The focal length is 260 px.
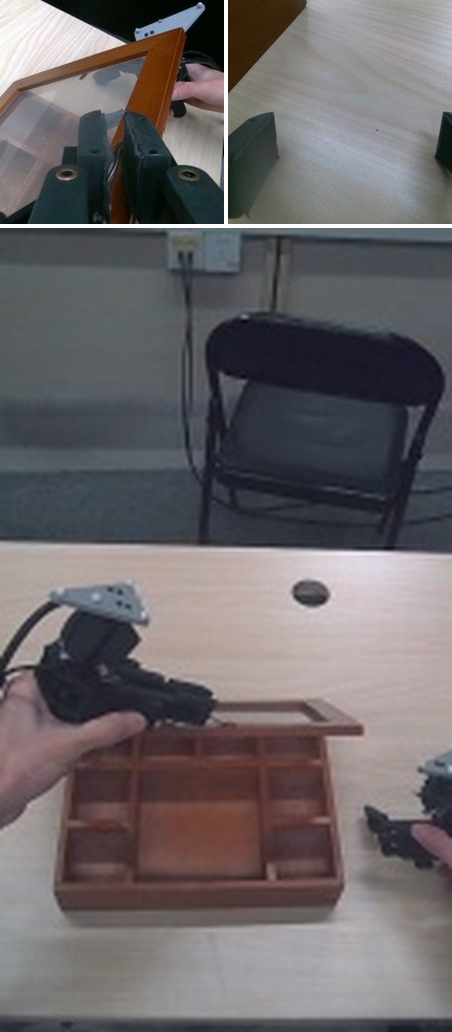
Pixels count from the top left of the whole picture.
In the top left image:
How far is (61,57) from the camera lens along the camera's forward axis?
0.443 m

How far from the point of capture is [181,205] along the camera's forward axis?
6.4cm

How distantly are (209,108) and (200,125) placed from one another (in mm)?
58

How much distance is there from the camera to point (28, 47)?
428 millimetres

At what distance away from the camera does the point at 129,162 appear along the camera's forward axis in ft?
0.295

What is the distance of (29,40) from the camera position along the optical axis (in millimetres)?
440

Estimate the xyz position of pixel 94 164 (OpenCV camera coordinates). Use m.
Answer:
(-0.005, 0.016, 0.079)

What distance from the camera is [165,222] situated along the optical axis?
0.079 metres

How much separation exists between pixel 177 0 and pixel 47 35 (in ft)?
0.961

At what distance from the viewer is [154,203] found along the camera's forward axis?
0.081 metres

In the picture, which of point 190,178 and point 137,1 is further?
point 137,1

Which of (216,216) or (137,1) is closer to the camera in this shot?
(216,216)

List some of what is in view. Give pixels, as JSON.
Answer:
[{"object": "glass pane", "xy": [31, 129]}]

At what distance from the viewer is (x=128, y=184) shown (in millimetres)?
92

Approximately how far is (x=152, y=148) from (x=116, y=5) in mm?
589

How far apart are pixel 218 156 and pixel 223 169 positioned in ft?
3.537

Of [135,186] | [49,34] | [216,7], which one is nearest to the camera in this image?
[135,186]

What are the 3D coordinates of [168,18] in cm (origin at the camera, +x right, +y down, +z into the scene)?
(7.0, -11.8, 34.0)
